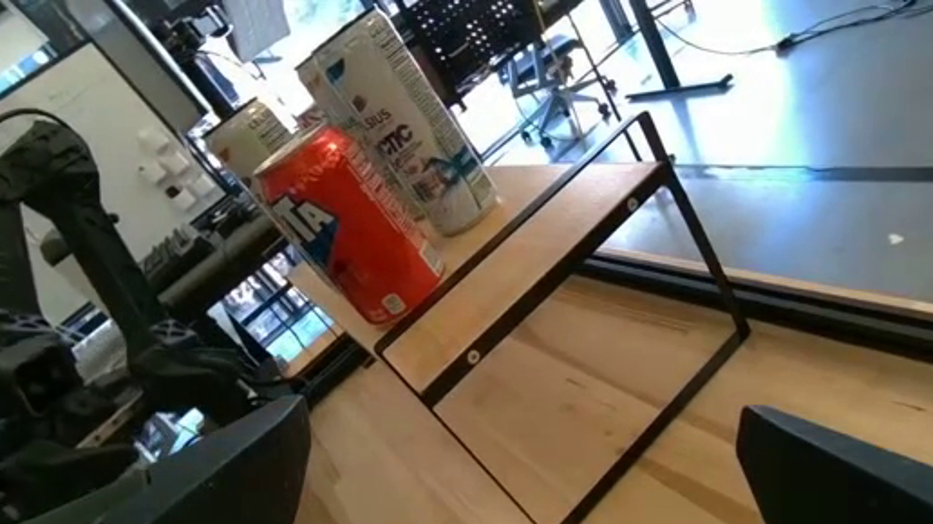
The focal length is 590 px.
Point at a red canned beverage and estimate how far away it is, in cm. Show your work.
Location: (337, 208)
Opposite edges: (286, 145), (414, 306)
Apparent size = √((414 - 286)² + (306 - 145)²) = 206 px
Actual size ≈ 12.0 cm
Depth = focal length × actual size / apparent size = 590 × 12.0 / 206 = 34.4 cm
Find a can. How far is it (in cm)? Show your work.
Location: (360, 74)
Opposite edges: (335, 35), (467, 227)
Apparent size = √((467 - 335)² + (227 - 35)²) = 233 px
Actual size ≈ 15.3 cm
Depth = focal length × actual size / apparent size = 590 × 15.3 / 233 = 38.7 cm
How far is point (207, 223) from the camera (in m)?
1.149
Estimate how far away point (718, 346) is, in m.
0.419
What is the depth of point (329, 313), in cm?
47.3
